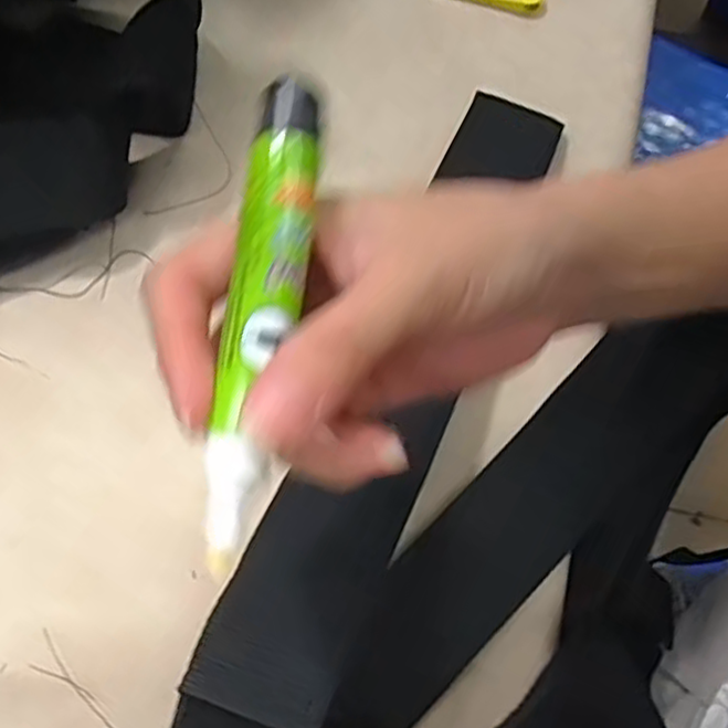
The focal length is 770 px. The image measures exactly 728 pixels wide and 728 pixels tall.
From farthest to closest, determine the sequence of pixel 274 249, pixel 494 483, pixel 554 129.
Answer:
pixel 554 129 → pixel 494 483 → pixel 274 249

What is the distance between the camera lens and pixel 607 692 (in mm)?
287

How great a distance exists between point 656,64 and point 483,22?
0.454 meters

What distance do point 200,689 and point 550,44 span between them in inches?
15.60

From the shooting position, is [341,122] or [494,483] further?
[341,122]

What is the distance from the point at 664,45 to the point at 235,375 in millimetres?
823

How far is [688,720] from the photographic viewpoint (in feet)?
1.242

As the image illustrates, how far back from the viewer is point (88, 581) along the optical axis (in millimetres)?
345

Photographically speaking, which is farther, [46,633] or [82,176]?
[82,176]

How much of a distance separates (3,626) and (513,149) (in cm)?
36.0

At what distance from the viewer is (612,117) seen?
1.432 feet

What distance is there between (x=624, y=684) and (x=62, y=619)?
0.243 metres

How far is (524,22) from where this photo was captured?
18.10 inches

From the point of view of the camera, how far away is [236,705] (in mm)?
243

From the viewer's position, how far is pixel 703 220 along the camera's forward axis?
25.8 centimetres

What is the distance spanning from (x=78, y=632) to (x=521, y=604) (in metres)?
0.200

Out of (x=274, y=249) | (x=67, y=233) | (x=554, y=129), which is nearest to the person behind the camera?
(x=274, y=249)

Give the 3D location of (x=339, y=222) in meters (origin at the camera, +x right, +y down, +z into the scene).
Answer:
(-0.006, -0.036, 0.198)

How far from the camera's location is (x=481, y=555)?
1.116ft

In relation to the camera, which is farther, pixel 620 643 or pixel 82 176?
pixel 82 176

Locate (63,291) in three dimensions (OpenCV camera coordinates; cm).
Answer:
(-15.7, -3.8, 39.5)

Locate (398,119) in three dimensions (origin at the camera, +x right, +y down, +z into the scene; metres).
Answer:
(0.019, -0.136, 0.439)

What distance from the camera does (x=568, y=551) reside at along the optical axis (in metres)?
0.341
